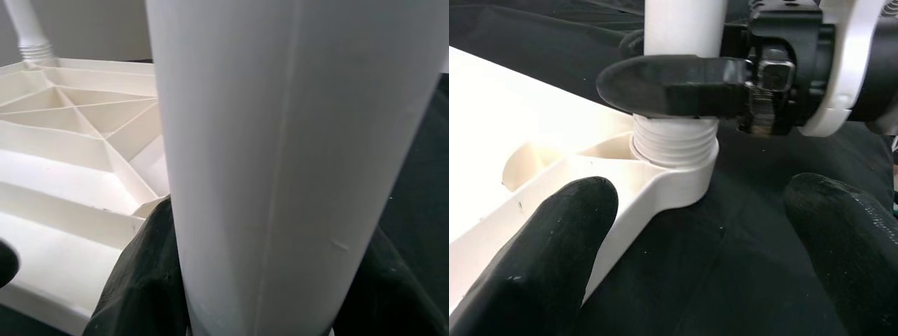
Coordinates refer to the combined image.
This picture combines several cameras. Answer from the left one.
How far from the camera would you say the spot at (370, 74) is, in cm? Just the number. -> 4.1
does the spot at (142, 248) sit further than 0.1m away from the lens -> Nope.
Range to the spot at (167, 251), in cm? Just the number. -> 6.1
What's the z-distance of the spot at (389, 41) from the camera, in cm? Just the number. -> 3.9
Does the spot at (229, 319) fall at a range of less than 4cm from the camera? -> Nope.
